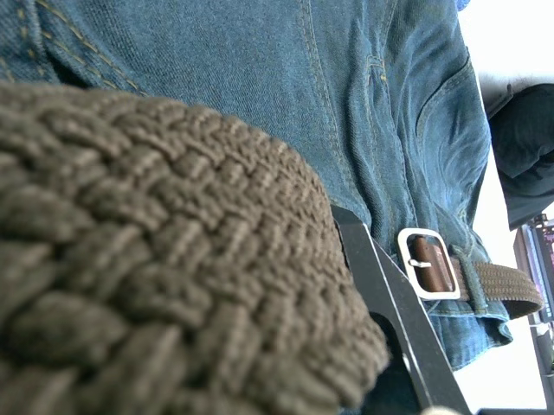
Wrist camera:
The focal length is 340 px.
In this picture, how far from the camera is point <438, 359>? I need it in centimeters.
I'd estimate 6.1 centimetres.
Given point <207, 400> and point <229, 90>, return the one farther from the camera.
Point <229, 90> is the farther one.
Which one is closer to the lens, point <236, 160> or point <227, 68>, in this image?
Point <236, 160> is nearer.
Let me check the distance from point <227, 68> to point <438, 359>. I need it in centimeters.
Close to 10.9 centimetres.
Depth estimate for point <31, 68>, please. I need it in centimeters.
Roughly 7.8 centimetres.
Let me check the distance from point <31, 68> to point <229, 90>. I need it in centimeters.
The distance is about 5.7 centimetres.
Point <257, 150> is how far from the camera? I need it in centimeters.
Point <257, 150> sits about 6.6 centimetres away.
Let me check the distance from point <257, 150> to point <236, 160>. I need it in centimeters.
Roughly 0.7 centimetres.
